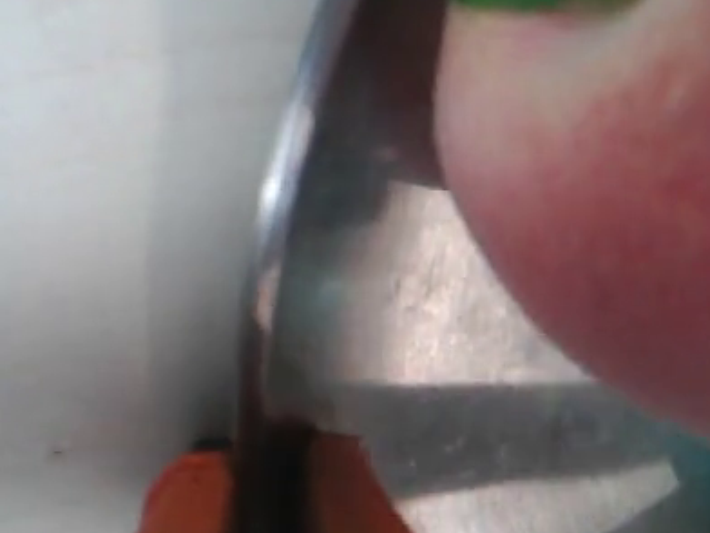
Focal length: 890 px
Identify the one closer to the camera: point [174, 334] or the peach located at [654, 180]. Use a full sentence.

Looking at point [174, 334] and the peach located at [654, 180], the camera sits closer to the peach located at [654, 180].

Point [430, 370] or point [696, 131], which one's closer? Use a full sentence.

Of point [696, 131] and point [430, 370], the lower depth value goes to point [696, 131].

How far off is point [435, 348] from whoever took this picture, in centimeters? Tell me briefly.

Point [435, 348] lies at roughly 12.0 cm from the camera.

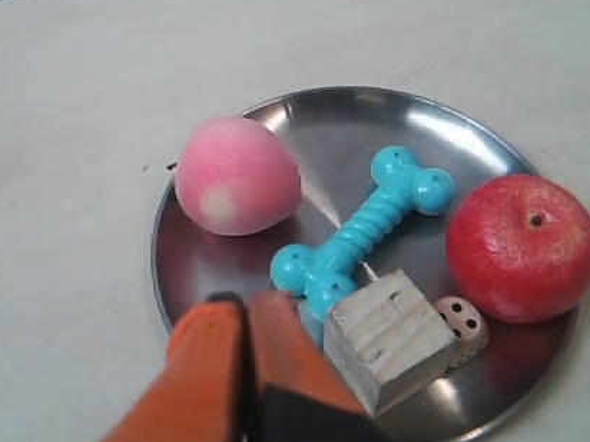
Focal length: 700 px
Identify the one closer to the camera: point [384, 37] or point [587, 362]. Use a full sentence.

Looking at point [384, 37] and point [587, 362], the camera sits closer to point [587, 362].

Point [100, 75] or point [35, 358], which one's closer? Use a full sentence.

Of point [35, 358] and point [100, 75], the lower depth value goes to point [35, 358].

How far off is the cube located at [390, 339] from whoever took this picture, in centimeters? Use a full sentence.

The cube located at [390, 339] lies at roughly 37.6 cm from the camera.

